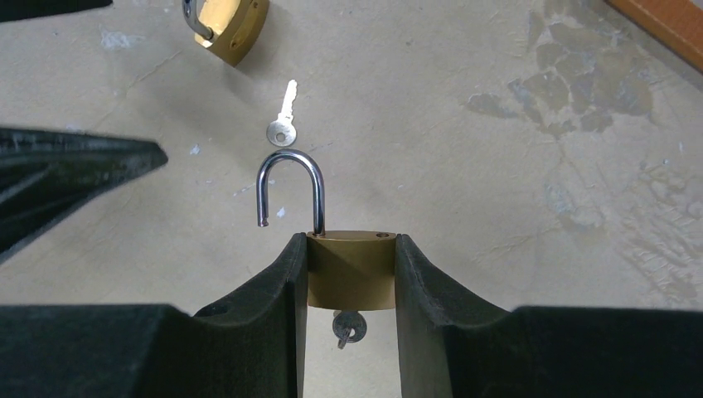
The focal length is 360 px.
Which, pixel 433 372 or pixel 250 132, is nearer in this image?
pixel 433 372

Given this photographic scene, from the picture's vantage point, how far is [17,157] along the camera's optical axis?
96 mm

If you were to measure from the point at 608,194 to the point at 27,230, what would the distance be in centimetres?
29.8

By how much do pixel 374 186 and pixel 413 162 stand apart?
0.098 feet

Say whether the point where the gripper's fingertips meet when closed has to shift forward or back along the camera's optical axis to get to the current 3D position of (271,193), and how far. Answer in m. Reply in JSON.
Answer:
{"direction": "forward", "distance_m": 0.093}

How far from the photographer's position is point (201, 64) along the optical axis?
235 mm

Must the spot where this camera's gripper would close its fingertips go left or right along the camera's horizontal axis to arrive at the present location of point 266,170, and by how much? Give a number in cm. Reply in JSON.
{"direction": "left", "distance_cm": 3.6}

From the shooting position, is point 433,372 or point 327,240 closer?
point 433,372

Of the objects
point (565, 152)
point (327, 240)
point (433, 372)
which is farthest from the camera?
point (565, 152)

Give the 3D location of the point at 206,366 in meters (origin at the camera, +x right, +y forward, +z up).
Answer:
(-0.021, 0.049, -0.022)

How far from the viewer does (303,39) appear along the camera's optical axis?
23.0 cm

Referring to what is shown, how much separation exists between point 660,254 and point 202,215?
30.9cm

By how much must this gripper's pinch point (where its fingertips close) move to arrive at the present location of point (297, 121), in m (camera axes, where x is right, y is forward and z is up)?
(-0.038, 0.087, 0.070)

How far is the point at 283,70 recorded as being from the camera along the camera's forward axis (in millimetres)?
233

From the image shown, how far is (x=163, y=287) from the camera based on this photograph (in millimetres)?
254

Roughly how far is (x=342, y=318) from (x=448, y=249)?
11.1cm

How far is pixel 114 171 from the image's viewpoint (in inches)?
4.81

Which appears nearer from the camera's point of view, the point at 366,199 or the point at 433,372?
the point at 433,372

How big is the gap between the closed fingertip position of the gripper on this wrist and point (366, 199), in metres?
0.09

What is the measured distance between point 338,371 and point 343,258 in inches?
5.87

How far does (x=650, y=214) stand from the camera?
9.22 inches

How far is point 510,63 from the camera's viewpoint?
8.93 inches

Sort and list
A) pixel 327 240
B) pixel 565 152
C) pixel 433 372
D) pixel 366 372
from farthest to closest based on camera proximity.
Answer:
pixel 366 372
pixel 565 152
pixel 327 240
pixel 433 372

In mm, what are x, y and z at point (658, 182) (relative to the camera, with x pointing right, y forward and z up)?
(196, 232, 14)

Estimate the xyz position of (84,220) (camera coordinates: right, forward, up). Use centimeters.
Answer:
(-19.3, 25.1, -1.1)

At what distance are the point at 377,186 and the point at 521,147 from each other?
96mm

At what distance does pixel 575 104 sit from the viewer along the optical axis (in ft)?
0.75
